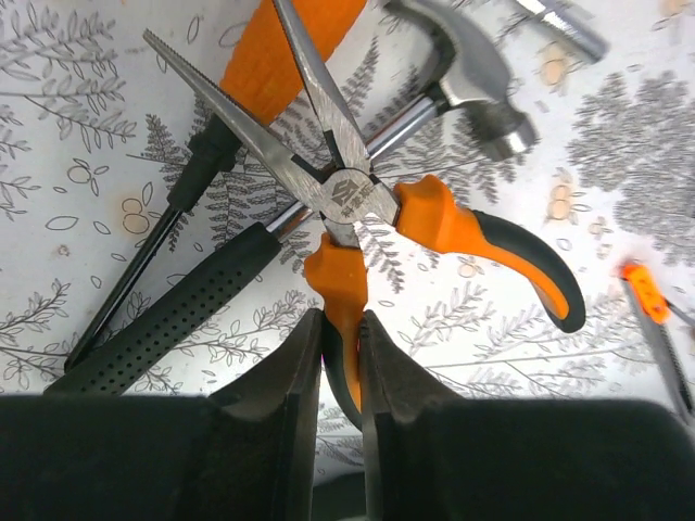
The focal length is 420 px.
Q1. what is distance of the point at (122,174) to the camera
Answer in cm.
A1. 15 centimetres

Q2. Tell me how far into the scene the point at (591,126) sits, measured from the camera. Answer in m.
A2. 0.19 metres

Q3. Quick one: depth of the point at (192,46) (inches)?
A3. 6 inches

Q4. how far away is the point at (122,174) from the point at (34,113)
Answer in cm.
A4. 3 centimetres

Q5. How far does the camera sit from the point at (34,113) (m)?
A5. 0.14 metres

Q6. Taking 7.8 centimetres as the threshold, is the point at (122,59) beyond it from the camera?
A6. yes

